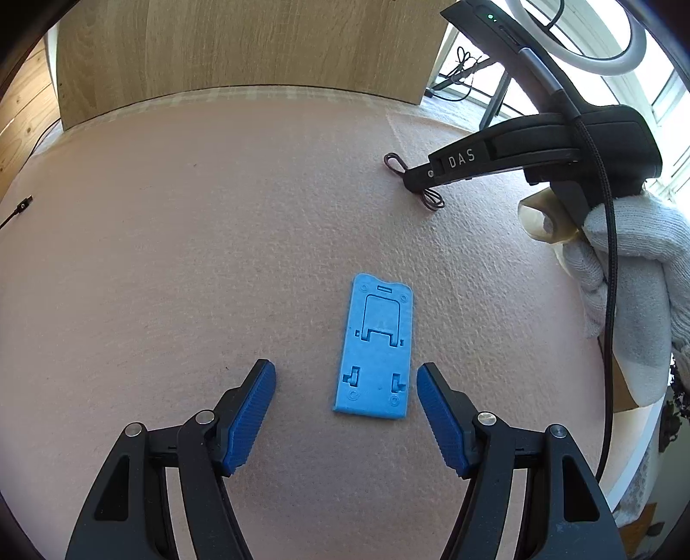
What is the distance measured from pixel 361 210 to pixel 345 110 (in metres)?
0.163

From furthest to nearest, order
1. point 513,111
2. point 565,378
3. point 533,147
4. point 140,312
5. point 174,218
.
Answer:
point 513,111 > point 565,378 > point 174,218 > point 140,312 > point 533,147

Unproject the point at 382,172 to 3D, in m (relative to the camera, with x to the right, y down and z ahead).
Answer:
(0.031, -0.103, 0.208)

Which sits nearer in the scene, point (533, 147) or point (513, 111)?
point (533, 147)

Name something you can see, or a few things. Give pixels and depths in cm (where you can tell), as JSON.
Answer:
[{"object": "cord", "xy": [395, 162]}, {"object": "flat blue plastic phone stand", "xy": [375, 350], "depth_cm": 13.7}, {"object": "ring light", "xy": [603, 44]}]

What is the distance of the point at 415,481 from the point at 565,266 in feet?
0.492

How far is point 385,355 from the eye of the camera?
13.6 centimetres

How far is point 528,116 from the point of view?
77 millimetres

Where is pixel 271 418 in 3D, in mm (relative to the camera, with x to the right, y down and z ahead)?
(-36, 61, 115)

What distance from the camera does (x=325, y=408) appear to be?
12.4 cm

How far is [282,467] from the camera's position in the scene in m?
0.106

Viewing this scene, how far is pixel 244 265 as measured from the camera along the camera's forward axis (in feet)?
0.477

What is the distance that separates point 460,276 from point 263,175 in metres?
0.163

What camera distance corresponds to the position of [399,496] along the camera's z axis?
0.359ft

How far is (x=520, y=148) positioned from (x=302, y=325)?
0.465 ft

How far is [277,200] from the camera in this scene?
17.1 centimetres

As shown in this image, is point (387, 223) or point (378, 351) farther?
point (387, 223)

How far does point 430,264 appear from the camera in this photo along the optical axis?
6.96 inches
